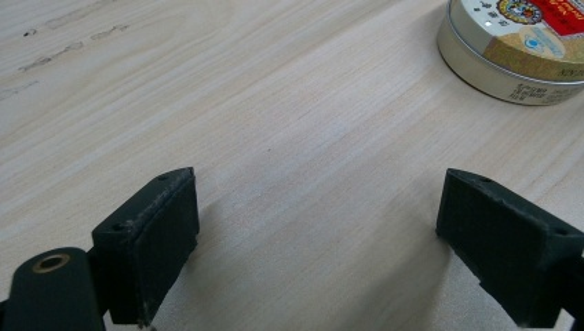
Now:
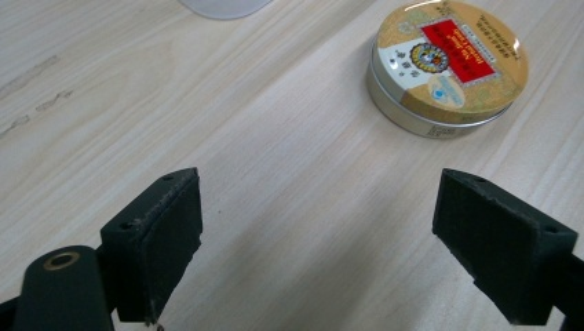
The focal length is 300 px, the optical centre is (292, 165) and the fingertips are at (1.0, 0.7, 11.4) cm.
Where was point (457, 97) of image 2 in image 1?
[556, 48]
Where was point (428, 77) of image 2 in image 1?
[519, 27]
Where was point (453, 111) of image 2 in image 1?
[552, 59]
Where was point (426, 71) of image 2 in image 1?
[516, 21]
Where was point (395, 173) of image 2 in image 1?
[470, 134]
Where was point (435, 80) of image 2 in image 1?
[528, 31]
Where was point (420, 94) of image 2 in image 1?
[511, 42]
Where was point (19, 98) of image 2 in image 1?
[77, 27]
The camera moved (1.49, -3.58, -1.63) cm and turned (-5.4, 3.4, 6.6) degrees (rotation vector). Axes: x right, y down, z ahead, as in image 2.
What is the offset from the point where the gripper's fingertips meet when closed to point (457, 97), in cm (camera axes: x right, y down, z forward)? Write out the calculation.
Match in image 1: (556, 48)
Lens distortion: small
With the camera's turn undone = (556, 48) rotated by (5.4, -3.4, -6.6) degrees = (521, -8)
Shift in y = -8 - 97 = -105 px
Pixels from centre = -8 - 165 = -173 px
Depth = (focal length × move down - pixels from centre × move ahead) / shift = (300 × (-3.58) - (-173) × (-1.63)) / (-105) = (-1074 - 281.99) / (-105) = -1355.99 / (-105) = 12.9 cm
Right of the camera = (x - centre x) × depth / focal length = (457 - 292) × 12.9 / 300 = 7.1 cm
Down from the camera = (y - centre y) × depth / focal length = (97 - 165) × 12.9 / 300 = -2.9 cm
From the fingertips = (right, down, depth) - fingertips = (7.1, -2.9, 12.9) - (1.0, 0.7, 11.4) = (6.1, -3.6, 1.5) cm
Between the fingers? no
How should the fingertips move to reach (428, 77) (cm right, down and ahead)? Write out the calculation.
Match in image 1: (519, 27)
Lens distortion: small
With the camera's turn undone = (519, 27) rotated by (5.4, -3.4, -6.6) degrees = (484, -27)
Shift in y = -27 - 77 = -104 px
Pixels from centre = -27 - 165 = -192 px
Depth = (focal length × move down - pixels from centre × move ahead) / shift = (300 × (-3.58) - (-192) × (-1.63)) / (-104) = (-1074 - 312.96) / (-104) = -1386.96 / (-104) = 13.3 cm
Right of the camera = (x - centre x) × depth / focal length = (428 - 292) × 13.3 / 300 = 6.0 cm
Down from the camera = (y - centre y) × depth / focal length = (77 - 165) × 13.3 / 300 = -3.9 cm
From the fingertips = (right, down, depth) - fingertips = (6.0, -3.9, 13.3) - (1.0, 0.7, 11.4) = (5.0, -4.6, 1.9) cm
Between the fingers? no
